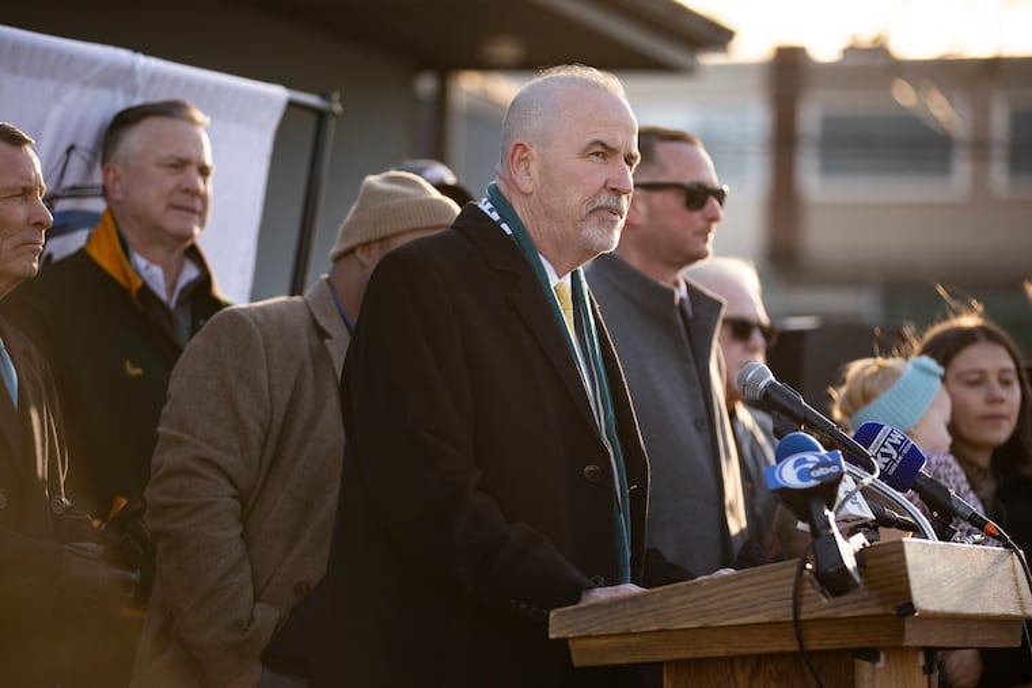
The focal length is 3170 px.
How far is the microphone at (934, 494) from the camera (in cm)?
655.3
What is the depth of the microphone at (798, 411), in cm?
631.3
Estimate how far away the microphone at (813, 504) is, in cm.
545.9
